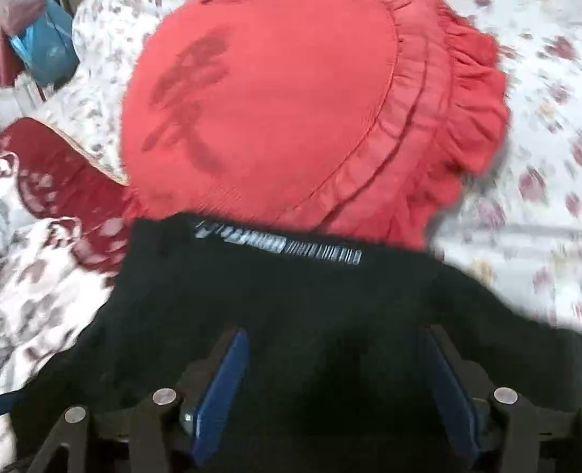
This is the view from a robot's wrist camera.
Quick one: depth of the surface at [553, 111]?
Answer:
Roughly 0.200 meters.
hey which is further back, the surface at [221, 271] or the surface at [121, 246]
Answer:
The surface at [121, 246].
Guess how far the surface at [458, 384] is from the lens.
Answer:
Roughly 0.074 meters.
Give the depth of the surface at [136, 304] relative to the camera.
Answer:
Roughly 0.247 meters.
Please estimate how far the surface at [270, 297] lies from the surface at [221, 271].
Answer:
Roughly 0.049 meters.
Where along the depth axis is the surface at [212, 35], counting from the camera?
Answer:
Roughly 0.247 meters.
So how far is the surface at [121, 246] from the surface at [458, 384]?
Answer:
Roughly 0.360 meters.
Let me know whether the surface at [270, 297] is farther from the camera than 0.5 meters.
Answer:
No.
